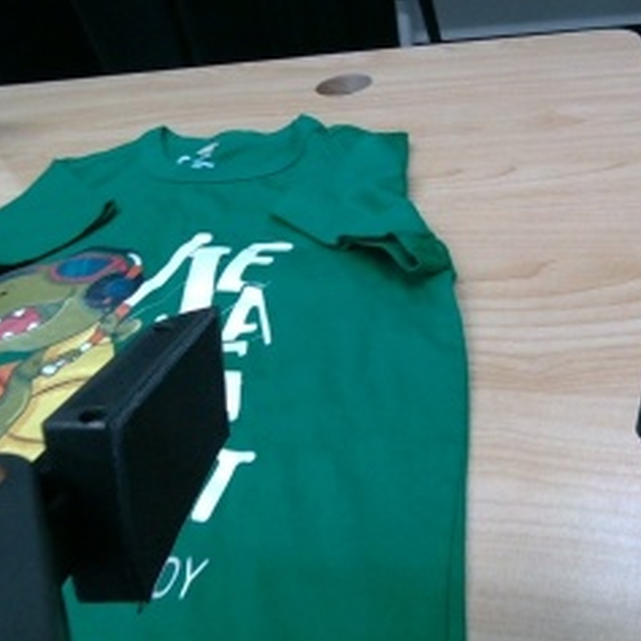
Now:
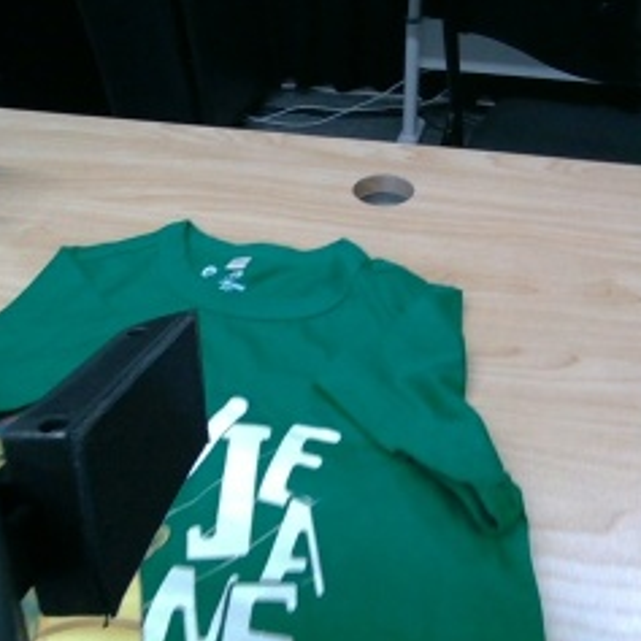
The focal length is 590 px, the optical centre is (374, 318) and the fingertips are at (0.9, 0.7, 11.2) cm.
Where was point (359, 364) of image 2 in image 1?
[310, 193]
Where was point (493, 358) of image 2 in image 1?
[435, 178]
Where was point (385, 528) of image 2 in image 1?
[327, 294]
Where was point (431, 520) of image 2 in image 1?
[368, 285]
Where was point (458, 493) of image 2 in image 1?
[385, 249]
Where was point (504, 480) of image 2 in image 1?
[427, 234]
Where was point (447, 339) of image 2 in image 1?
[389, 162]
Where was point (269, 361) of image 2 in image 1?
[231, 206]
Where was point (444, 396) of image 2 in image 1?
[381, 195]
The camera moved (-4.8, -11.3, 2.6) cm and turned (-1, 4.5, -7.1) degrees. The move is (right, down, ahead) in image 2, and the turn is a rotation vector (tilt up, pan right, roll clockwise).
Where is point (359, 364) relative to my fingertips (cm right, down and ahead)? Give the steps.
Match in image 1: (310, 193)
Lens distortion: small
With the camera's turn undone = (310, 193) rotated by (1, -4.5, 7.1) degrees = (279, 171)
Shift in y = 171 - 364 = -193 px
Pixels from centre = 171 - 318 = -147 px
Depth = (focal length × move down - pixels from centre × move ahead) / shift = (590 × (-11.3) - (-147) × 2.6) / (-193) = (-6667 - (-382.2)) / (-193) = -6284.8 / (-193) = 32.6 cm
Right of the camera = (x - centre x) × depth / focal length = (359 - 374) × 32.6 / 590 = -0.8 cm
Down from the camera = (y - centre y) × depth / focal length = (364 - 318) × 32.6 / 590 = 2.5 cm
From the fingertips = (right, down, depth) - fingertips = (-0.8, 2.5, 32.6) - (0.9, 0.7, 11.2) = (-1.7, 1.8, 21.4) cm
Between the fingers? no
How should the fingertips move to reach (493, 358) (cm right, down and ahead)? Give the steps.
Match in image 1: (435, 178)
Lens distortion: small
With the camera's turn undone = (435, 178) rotated by (1, -4.5, 7.1) degrees = (406, 174)
Shift in y = 174 - 358 = -184 px
Pixels from centre = 174 - 318 = -144 px
Depth = (focal length × move down - pixels from centre × move ahead) / shift = (590 × (-11.3) - (-144) × 2.6) / (-184) = (-6667 - (-374.4)) / (-184) = -6292.6 / (-184) = 34.2 cm
Right of the camera = (x - centre x) × depth / focal length = (493 - 374) × 34.2 / 590 = 6.9 cm
Down from the camera = (y - centre y) × depth / focal length = (358 - 318) × 34.2 / 590 = 2.3 cm
From the fingertips = (right, down, depth) - fingertips = (6.9, 2.3, 34.2) - (0.9, 0.7, 11.2) = (6.0, 1.6, 23.0) cm
Between the fingers? no
